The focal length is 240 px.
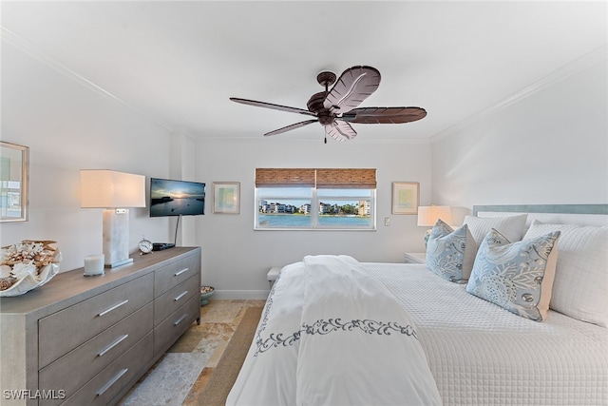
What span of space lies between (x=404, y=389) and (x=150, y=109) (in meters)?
3.21

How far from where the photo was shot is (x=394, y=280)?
2.01 m

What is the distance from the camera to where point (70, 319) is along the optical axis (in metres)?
1.32

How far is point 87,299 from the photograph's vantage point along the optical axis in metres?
1.43

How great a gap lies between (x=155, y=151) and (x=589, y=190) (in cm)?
409

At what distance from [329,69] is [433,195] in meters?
2.69

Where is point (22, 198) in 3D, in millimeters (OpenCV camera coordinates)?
(-1796, -30, 1541)

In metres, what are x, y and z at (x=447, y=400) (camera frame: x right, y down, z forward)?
(0.65, 0.90, 1.10)

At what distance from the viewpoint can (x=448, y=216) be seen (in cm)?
300

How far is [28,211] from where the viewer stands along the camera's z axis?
1.58 metres

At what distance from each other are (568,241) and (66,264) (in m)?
3.45

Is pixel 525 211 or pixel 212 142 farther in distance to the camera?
pixel 212 142

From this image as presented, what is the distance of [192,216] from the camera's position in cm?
362

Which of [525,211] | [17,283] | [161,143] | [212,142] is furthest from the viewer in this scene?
[212,142]

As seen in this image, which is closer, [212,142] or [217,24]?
[217,24]

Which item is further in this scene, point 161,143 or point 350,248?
point 350,248

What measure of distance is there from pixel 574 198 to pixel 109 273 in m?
3.46

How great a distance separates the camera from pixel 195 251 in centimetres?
272

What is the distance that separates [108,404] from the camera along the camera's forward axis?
5.13 feet

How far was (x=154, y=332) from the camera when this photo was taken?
6.65ft

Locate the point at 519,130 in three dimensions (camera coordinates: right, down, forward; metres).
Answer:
(1.98, -0.66, 2.22)

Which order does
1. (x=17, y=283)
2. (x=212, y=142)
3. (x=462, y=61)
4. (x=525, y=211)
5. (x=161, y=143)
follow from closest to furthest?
(x=17, y=283) → (x=462, y=61) → (x=525, y=211) → (x=161, y=143) → (x=212, y=142)

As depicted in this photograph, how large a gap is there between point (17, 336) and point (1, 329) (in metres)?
0.07
